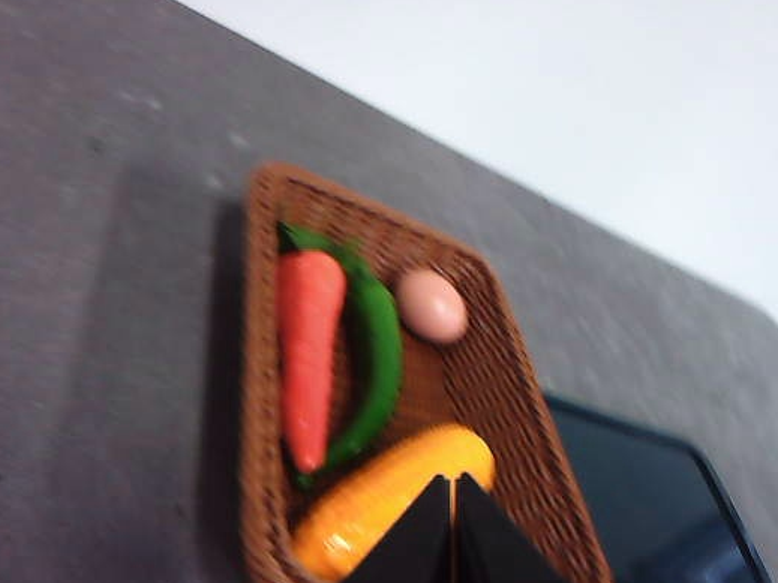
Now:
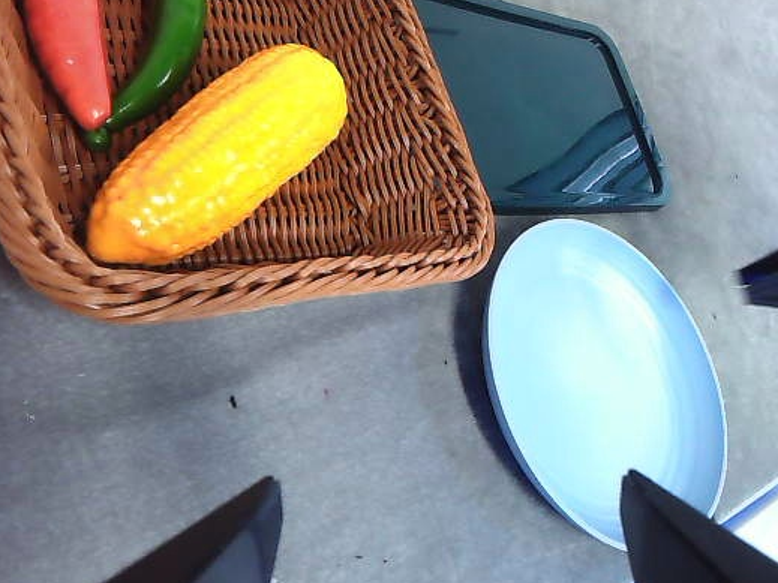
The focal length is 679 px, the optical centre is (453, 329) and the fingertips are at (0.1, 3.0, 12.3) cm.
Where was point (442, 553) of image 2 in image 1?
out of view
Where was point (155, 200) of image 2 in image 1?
[346, 527]
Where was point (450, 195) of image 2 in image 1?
[572, 556]
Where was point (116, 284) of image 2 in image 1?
out of view
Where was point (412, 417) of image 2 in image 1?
out of view
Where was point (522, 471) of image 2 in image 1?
out of view
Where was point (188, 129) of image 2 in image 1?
[376, 476]
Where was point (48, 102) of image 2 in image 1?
[281, 450]
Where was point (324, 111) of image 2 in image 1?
[477, 477]
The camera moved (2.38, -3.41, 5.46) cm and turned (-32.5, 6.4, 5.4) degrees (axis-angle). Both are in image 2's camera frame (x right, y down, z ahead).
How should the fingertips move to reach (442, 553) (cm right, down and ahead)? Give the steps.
Match in image 1: out of view, so can't triangulate
Depth by eye ≈ 31.6 cm
Right of the camera = (x − centre x) × depth ÷ focal length = (442 − 453) × 31.6 ÷ 679 = -0.5 cm
Down from the camera = (y − centre y) × depth ÷ focal length = (553 − 329) × 31.6 ÷ 679 = 10.4 cm
From the fingertips = (right, down, depth) − fingertips = (-0.5, 10.4, 31.6) − (0.1, 3.0, 12.3) = (-0.6, 7.4, 19.3) cm
Between the fingers? no
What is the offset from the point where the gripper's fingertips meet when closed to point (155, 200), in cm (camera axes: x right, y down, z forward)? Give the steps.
Match in image 1: (346, 527)
Lens distortion: small
Without the rotation = (346, 527) rotated by (32.5, -6.4, -5.4) degrees = (266, 145)
Shift in x = 266 − 155 = 111 px
Pixels from centre = 266 − 453 = -187 px
Depth = (focal length × move right − pixels from centre × move ahead) ÷ shift = (679 × 2.38 − (-187) × 5.46) ÷ 111 = (1616.02 − (-1021.02)) ÷ 111 = 2637.04 ÷ 111 = 23.8 cm
Right of the camera = (x − centre x) × depth ÷ focal length = (155 − 453) × 23.8 ÷ 679 = -10.4 cm
Down from the camera = (y − centre y) × depth ÷ focal length = (200 − 329) × 23.8 ÷ 679 = -4.5 cm
From the fingertips = (right, down, depth) − fingertips = (-10.4, -4.5, 23.8) − (0.1, 3.0, 12.3) = (-10.5, -7.5, 11.5) cm
Between the fingers? no
